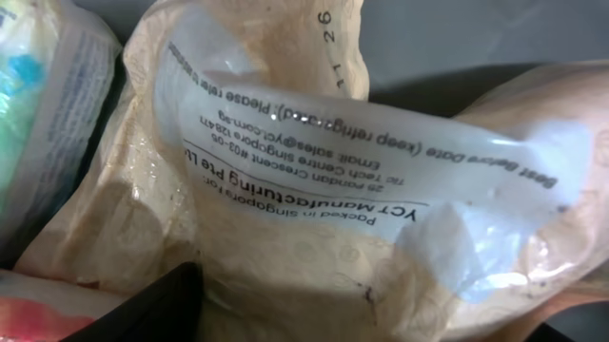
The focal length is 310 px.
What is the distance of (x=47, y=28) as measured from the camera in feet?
0.213

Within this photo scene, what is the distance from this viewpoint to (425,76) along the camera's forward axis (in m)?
0.094

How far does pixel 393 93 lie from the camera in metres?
0.095

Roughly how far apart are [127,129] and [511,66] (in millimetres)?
116

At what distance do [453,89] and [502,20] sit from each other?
0.024 m

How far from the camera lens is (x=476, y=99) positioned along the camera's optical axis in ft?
0.311

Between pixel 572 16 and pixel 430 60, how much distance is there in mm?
43

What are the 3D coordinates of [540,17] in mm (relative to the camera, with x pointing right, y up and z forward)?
(70, 46, 91)

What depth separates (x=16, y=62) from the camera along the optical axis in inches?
2.55

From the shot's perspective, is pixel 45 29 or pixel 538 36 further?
pixel 538 36

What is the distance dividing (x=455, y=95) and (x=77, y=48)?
103 millimetres

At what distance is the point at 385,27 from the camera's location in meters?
0.093

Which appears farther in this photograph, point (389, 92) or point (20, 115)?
point (389, 92)

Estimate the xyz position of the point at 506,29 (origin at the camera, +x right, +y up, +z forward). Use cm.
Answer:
(6.0, 4.3, 9.2)

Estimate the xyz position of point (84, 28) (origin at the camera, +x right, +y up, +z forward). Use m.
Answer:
(-0.051, 0.033, 0.071)

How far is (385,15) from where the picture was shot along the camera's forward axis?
9.2 cm

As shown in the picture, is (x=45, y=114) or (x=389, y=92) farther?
(x=389, y=92)

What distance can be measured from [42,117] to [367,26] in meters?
0.089

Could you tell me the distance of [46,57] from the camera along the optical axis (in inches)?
2.62

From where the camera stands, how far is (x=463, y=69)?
0.094 metres

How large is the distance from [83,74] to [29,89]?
1.2cm
